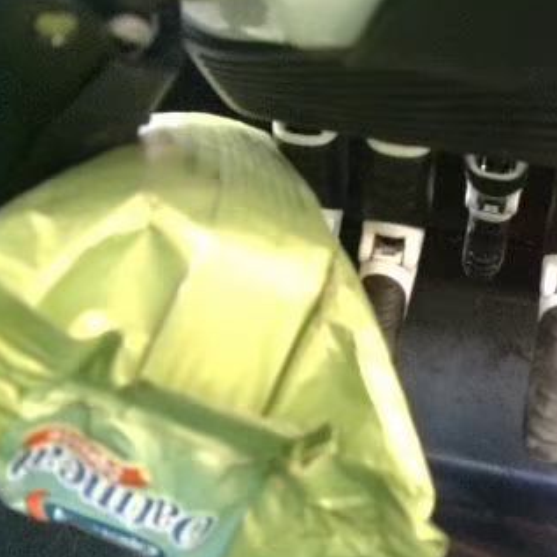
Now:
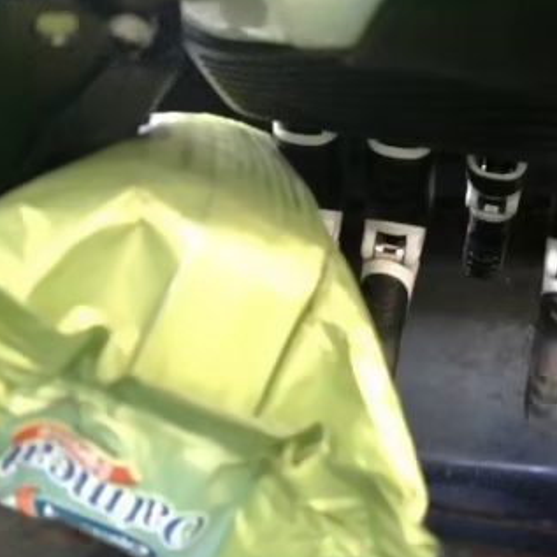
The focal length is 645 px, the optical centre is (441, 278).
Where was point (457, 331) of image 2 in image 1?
[431, 341]
